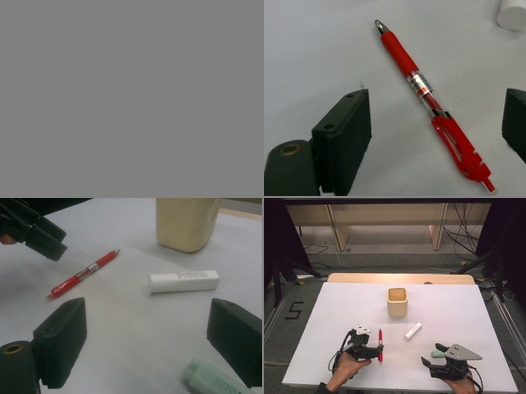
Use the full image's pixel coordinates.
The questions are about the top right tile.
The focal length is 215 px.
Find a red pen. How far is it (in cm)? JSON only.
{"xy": [433, 103], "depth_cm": 15.0}
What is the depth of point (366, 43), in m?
0.169
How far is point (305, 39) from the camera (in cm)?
16.3
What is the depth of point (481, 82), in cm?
17.1
